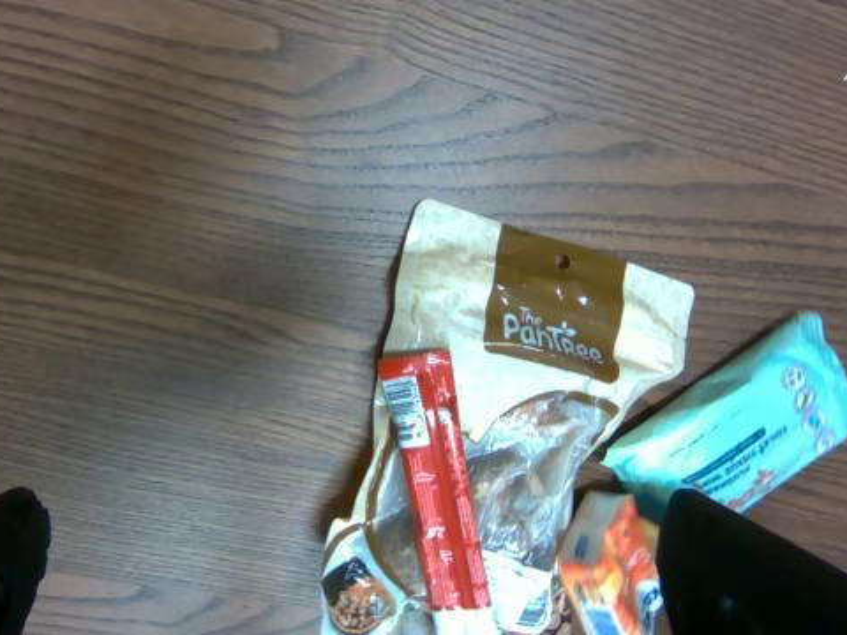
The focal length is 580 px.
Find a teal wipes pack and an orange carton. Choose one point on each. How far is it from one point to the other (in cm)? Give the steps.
Teal wipes pack: at (772, 411), depth ≈ 29.4 cm
Orange carton: at (607, 561), depth ≈ 29.6 cm
Offset across the image ≈ 11.5 cm
Depth offset = 29.6 - 29.4 = 0.2 cm
Straight-line distance = sqrt(offset across the image^2 + depth offset^2) = sqrt(11.5^2 + 0.2^2) = 11.5 cm
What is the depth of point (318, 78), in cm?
25.2
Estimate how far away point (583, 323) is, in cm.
27.3
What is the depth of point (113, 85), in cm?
24.3
